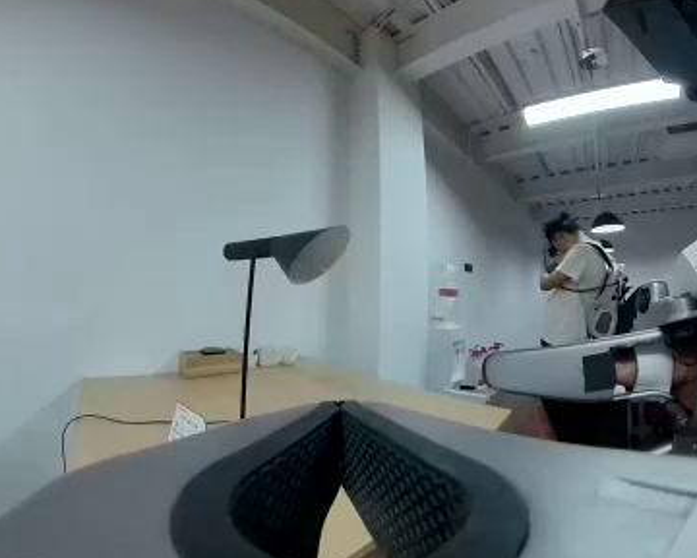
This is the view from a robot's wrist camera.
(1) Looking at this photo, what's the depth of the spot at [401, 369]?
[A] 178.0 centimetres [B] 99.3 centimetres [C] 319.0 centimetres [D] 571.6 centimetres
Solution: A
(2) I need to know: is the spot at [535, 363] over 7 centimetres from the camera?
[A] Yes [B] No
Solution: A
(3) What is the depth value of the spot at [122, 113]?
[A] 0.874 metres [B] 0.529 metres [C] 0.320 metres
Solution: A
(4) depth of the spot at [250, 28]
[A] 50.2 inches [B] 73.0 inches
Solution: A
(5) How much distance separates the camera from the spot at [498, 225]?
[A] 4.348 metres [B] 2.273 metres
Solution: A
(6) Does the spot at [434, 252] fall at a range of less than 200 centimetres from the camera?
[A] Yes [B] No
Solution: B
